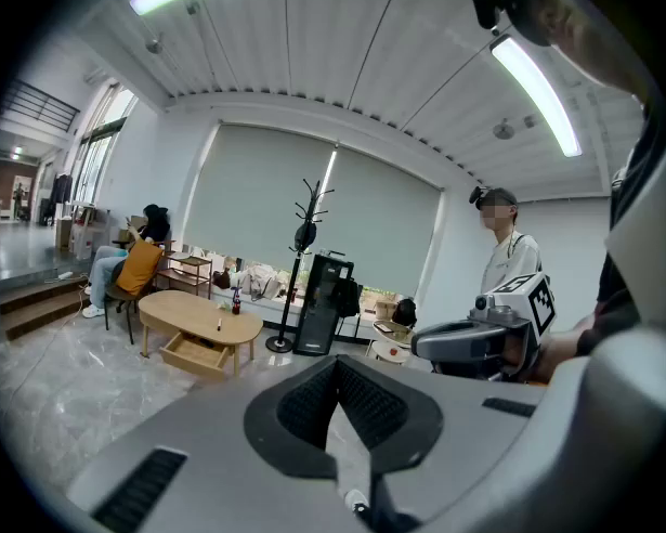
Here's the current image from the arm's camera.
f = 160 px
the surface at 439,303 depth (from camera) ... 193.6 cm.
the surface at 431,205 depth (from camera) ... 219.7 cm.
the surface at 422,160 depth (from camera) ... 182.3 cm.
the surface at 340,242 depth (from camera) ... 207.4 cm.
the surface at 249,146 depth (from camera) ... 179.6 cm.
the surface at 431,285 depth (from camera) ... 208.1 cm.
